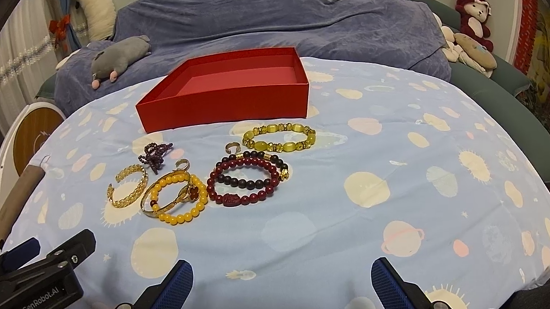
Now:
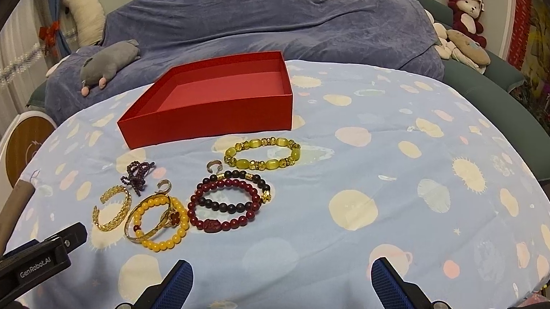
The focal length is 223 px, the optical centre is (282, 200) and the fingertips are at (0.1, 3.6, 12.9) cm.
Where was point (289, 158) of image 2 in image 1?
[306, 142]
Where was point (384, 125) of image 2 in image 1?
[393, 117]
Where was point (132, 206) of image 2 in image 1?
[148, 183]
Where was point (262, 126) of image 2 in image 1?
[278, 113]
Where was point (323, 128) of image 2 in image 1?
[336, 117]
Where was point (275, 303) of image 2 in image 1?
[293, 272]
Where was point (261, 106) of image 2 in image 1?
[278, 94]
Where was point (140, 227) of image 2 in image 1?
[157, 202]
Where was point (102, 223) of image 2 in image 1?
[117, 199]
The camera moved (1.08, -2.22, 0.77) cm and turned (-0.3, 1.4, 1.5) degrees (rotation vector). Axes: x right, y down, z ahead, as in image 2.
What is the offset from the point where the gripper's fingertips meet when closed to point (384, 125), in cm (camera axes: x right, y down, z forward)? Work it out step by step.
Same point in image 1: (393, 117)
Lens distortion: too large to triangulate
Estimated depth ≈ 28.3 cm
Right of the camera ≈ 14.6 cm
Down from the camera ≈ -10.8 cm
From the fingertips = (right, down, depth) − fingertips = (14.6, -10.8, 28.3) − (0.1, 3.6, 12.9) = (14.5, -14.4, 15.4) cm
If I closed now, would that point be between the fingertips? no
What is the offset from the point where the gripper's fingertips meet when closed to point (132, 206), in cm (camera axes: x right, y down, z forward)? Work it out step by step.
Same point in image 1: (148, 183)
Lens distortion: too large to triangulate
Estimated depth ≈ 20.4 cm
Right of the camera ≈ -16.5 cm
Down from the camera ≈ 0.6 cm
From the fingertips = (right, down, depth) − fingertips = (-16.5, 0.6, 20.4) − (0.1, 3.6, 12.9) = (-16.6, -3.0, 7.5) cm
If I closed now, would that point be between the fingertips? no
